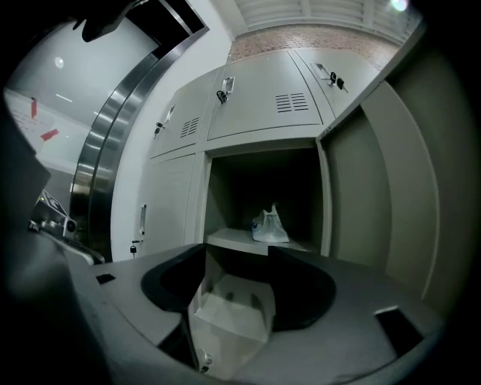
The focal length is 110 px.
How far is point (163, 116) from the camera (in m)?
0.424
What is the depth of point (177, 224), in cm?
25.4
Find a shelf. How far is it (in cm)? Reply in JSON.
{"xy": [226, 240], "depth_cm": 25.8}
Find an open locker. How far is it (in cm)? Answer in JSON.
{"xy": [263, 143], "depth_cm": 21.6}
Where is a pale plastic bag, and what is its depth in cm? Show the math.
Location: (269, 225)
Edge pixels: (251, 234), (281, 222)
Apparent size = √((281 - 251)² + (234 - 222)²) = 32 px
True size ≈ 8.1 cm
Depth = focal length · true size / apparent size = 110 · 8.1 / 32 = 27.8 cm
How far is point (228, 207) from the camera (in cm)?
44.6
